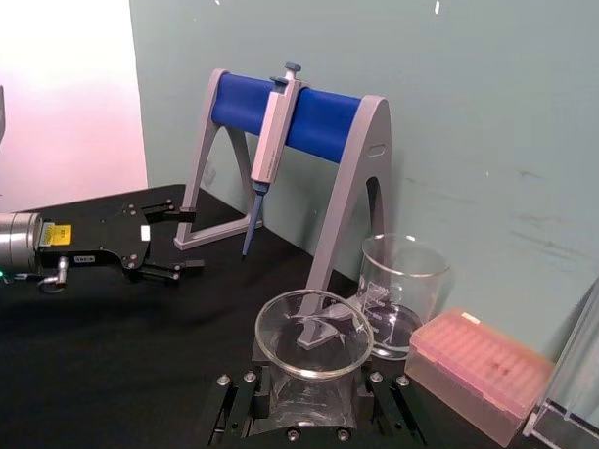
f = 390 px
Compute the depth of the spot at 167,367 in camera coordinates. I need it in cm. 39.1
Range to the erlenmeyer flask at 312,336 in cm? 16.8
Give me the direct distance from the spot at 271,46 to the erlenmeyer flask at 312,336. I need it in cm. 53.1
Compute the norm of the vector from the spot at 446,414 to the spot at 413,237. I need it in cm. 20.0
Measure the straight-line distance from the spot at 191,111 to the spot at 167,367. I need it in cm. 59.2
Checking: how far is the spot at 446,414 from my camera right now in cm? 37.0
